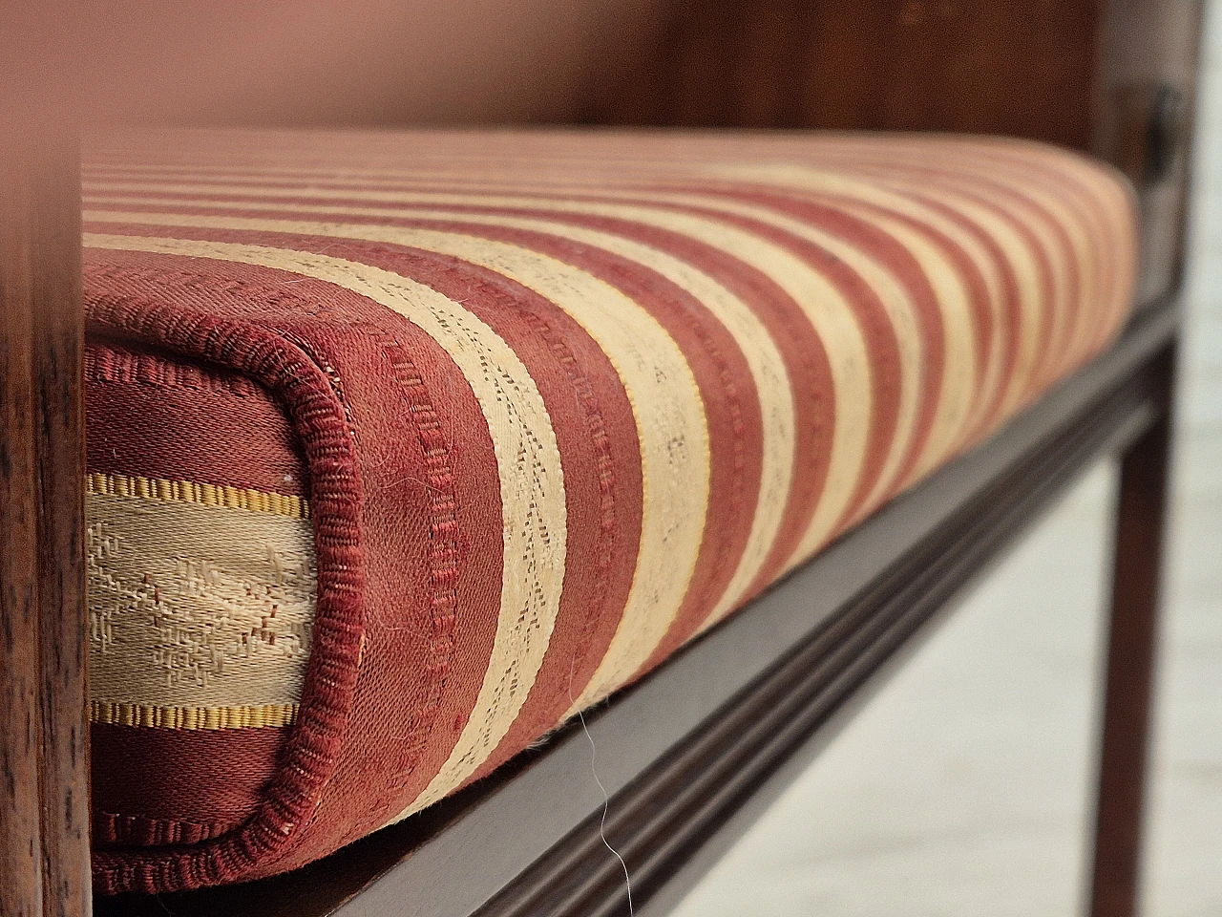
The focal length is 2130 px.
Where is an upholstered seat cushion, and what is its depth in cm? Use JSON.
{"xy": [510, 433], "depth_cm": 50.0}
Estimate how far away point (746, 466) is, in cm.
62.7
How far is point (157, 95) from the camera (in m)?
0.317
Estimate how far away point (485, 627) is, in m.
0.497
